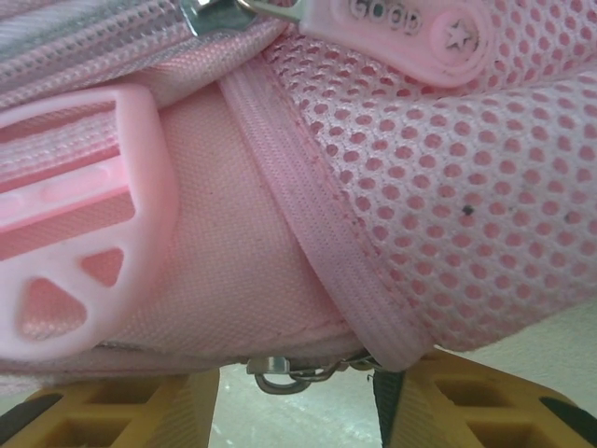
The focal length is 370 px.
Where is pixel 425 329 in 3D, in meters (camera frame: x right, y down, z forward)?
(0.022, 0.019, 0.063)

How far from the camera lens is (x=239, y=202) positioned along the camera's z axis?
6.2 cm

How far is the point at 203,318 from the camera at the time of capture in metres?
0.061

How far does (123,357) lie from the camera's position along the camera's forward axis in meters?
0.062

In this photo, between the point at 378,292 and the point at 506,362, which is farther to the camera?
the point at 506,362

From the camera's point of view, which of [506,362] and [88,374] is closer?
[88,374]

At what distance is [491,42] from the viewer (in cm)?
6.0

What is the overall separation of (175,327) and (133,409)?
0.051 feet

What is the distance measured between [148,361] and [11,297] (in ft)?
0.076

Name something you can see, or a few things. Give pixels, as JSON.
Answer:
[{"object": "pale pink plastic buckle", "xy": [75, 233]}, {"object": "small metal zip ring", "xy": [280, 375]}]

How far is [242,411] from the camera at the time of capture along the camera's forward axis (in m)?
0.177

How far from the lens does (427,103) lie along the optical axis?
0.061 m

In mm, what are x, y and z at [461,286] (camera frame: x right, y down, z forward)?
(26, 10, 59)

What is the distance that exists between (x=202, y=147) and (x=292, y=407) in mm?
141

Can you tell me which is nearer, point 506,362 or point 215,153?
point 215,153

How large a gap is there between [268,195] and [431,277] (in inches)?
1.19

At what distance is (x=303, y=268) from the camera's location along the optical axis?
2.46 inches

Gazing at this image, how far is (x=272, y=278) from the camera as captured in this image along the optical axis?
0.062 m
